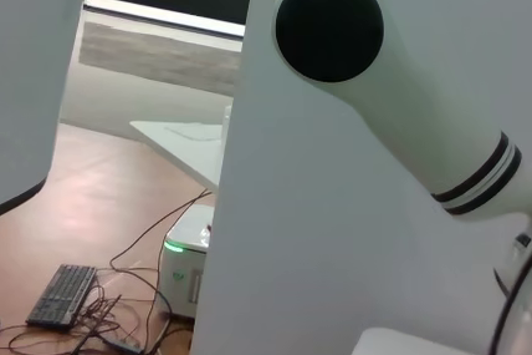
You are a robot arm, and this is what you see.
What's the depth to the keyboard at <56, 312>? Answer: The keyboard at <56, 312> sits about 151.2 centimeters away.
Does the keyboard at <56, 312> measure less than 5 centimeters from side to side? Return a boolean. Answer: False
